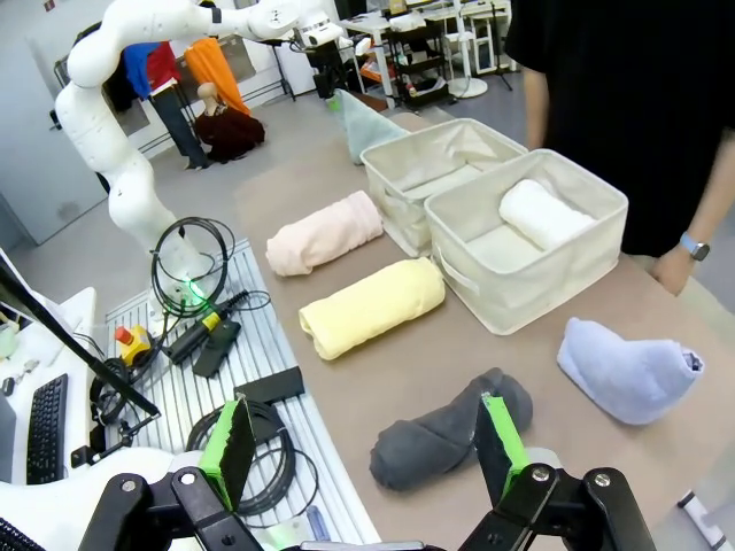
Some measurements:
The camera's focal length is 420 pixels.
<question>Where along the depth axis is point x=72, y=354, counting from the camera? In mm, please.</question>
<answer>About 954 mm</answer>
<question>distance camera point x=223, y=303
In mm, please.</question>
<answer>About 993 mm</answer>
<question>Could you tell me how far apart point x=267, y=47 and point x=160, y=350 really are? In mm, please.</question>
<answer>About 3957 mm</answer>
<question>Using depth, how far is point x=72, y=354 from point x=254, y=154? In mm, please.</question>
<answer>About 2692 mm</answer>
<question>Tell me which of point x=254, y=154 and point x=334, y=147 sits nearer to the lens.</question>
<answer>Point x=334, y=147</answer>
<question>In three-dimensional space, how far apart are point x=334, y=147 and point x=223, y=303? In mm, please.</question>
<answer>About 538 mm</answer>
